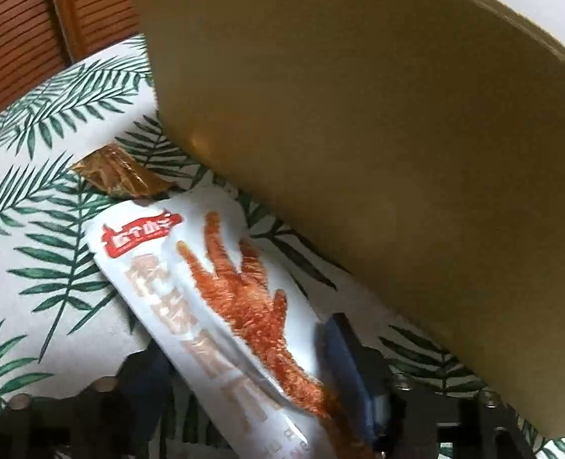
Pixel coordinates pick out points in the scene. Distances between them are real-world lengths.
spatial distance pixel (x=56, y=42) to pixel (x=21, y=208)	628 mm
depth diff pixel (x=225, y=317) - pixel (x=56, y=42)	-361 mm
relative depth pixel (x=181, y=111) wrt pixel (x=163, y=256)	20 mm
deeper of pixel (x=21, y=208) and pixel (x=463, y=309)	Pixel (x=21, y=208)
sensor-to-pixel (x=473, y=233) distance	78 mm
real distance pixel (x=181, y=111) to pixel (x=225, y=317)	106 mm
